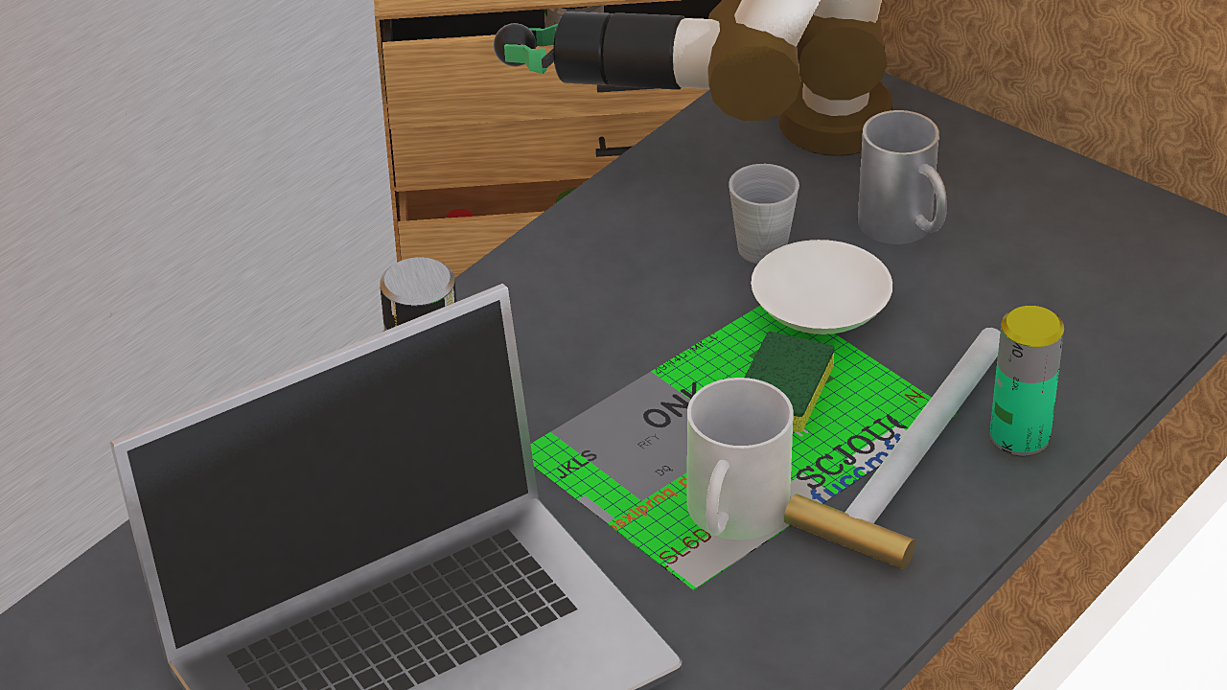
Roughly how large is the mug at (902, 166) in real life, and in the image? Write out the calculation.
Actual span ≈ 12.8 cm
Edge pixels: (902, 110), (902, 243)
Apparent span = 243 - 110 = 133 px
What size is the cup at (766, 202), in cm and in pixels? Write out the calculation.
Actual span ≈ 8.5 cm
Edge pixels: (761, 164), (773, 250)
Apparent span = √((773 - 761)² + (250 - 164)²) = 87 px
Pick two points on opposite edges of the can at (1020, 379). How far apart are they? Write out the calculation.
Actual span ≈ 5.2 cm
Edge pixels: (996, 377), (1057, 384)
Apparent span = √((1057 - 996)² + (384 - 377)²) = 61 px
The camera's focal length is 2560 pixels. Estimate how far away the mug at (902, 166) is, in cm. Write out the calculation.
Distance = focal length · actual span / apparent span = 2560 · 12.8 / 133 = 246.4 cm
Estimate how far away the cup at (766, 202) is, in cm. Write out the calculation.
Distance = focal length · actual span / apparent span = 2560 · 8.5 / 87 = 250.1 cm
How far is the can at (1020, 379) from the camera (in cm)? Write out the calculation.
Distance = focal length · actual span / apparent span = 2560 · 5.2 / 61 = 218.2 cm
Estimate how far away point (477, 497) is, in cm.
215.8
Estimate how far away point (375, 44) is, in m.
4.41
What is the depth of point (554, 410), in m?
2.30
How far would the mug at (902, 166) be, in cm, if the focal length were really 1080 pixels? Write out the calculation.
Distance = focal length · actual span / apparent span = 1080 · 12.8 / 133 = 103.9 cm
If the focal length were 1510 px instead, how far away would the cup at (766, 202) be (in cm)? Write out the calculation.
Distance = focal length · actual span / apparent span = 1510 · 8.5 / 87 = 147.5 cm
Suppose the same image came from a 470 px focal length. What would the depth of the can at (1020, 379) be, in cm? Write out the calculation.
Distance = focal length · actual span / apparent span = 470 · 5.2 / 61 = 40.1 cm
